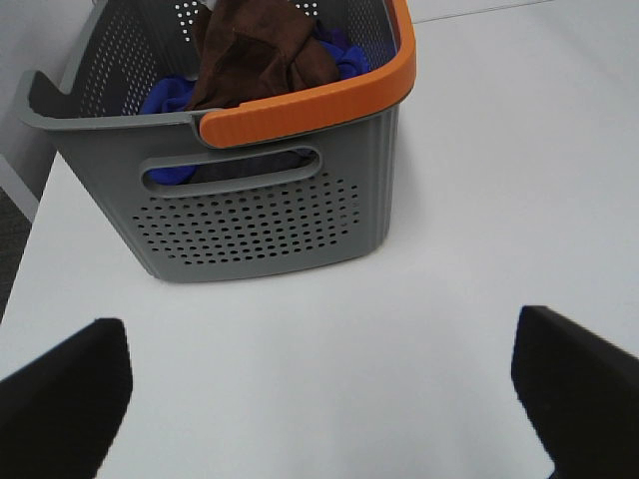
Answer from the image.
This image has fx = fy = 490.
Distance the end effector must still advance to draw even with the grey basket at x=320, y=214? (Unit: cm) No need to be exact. About 25 cm.
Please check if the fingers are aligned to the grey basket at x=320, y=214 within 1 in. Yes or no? No.
